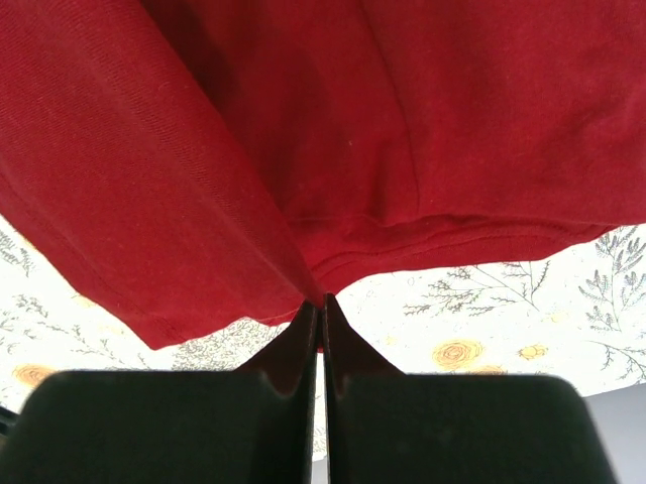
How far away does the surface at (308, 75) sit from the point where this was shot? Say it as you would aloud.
one hundred fifty-one millimetres
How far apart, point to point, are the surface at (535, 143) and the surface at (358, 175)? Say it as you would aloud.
seventy-six millimetres
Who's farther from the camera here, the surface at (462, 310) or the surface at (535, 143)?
the surface at (462, 310)
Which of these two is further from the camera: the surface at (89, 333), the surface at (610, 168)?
the surface at (89, 333)
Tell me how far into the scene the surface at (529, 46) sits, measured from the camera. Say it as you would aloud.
one hundred forty-six millimetres
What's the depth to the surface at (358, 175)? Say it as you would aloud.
one hundred seventy-nine millimetres
